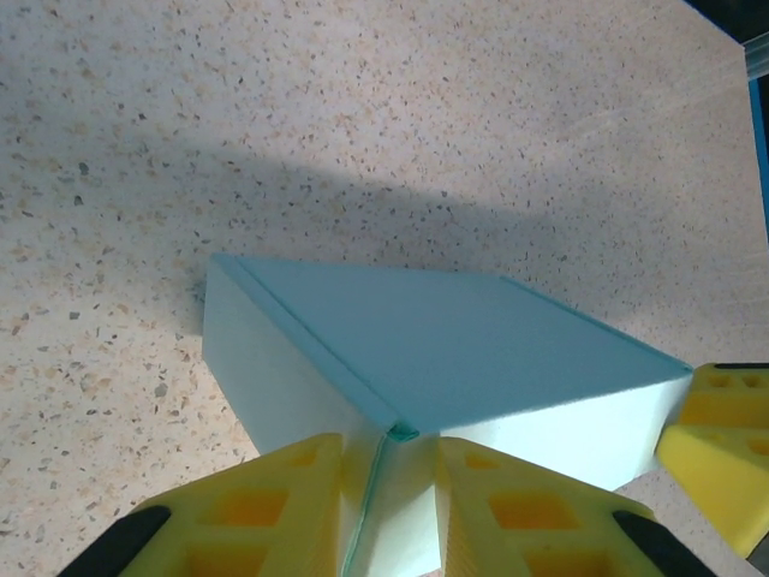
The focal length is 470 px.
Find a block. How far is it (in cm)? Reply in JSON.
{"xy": [391, 360], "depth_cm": 11.4}
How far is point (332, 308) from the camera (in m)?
0.14
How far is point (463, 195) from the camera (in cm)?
26.9
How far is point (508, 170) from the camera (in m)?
0.29
